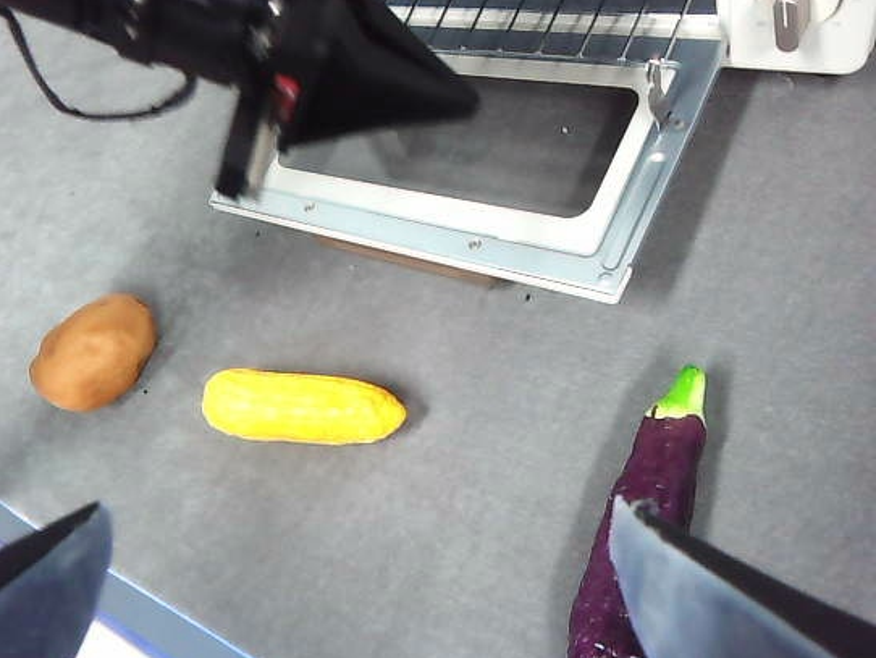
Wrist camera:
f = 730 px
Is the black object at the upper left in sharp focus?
No, it looks blurry compared with the items on the grey surface.
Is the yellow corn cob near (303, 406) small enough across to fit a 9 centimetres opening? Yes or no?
yes
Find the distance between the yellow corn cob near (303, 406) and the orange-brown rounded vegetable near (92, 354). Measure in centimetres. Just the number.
16.9
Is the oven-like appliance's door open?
Yes, it is open
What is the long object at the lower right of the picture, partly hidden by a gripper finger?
A purple eggplant
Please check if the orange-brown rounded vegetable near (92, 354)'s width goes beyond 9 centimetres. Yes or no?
no
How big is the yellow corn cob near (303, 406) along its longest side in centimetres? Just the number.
12.9
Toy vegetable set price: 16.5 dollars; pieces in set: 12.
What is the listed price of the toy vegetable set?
The toy vegetable set is listed at 16.5 dollars.
